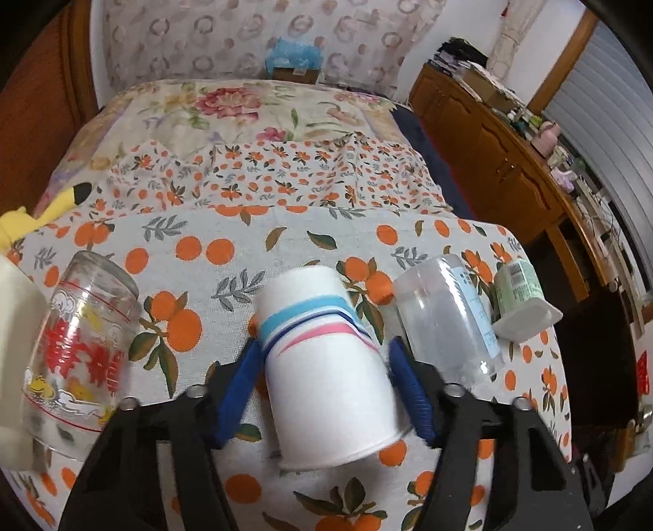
Figure out the depth difference between the spot at pixel (x=414, y=74) and the closer spot at pixel (x=421, y=251)
Measure in cm. No need to be exact. Number only.
129
Figure out the depth difference between the spot at pixel (x=179, y=126) and the closer spot at pixel (x=219, y=210)
Measure in cm. No need to be exact. Number only.
44
Figure out the depth difference between the spot at pixel (x=418, y=207) and the closer spot at pixel (x=388, y=459)
Measure in cm. No need to be exact. Number only.
52
From the camera, how far is the spot at pixel (x=172, y=343)? Measure in cm. No need to be exact. Number only.
13
